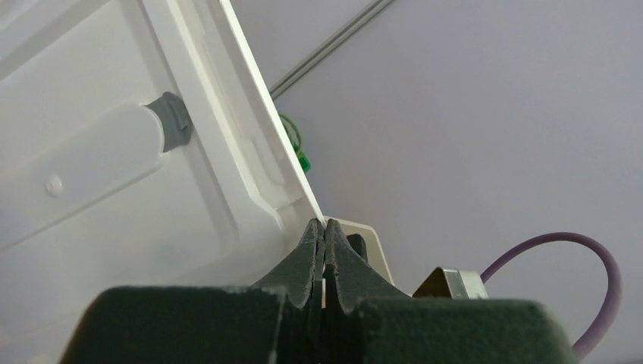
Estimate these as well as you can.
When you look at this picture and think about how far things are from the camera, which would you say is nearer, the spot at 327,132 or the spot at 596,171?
the spot at 596,171
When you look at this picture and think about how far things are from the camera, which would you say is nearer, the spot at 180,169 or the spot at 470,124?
the spot at 180,169
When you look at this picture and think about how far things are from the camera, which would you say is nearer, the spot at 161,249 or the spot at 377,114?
the spot at 161,249
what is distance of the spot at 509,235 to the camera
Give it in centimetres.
78.1 cm
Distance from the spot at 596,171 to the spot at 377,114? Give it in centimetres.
51.2 cm
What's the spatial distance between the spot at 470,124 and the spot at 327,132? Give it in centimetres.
39.4 cm
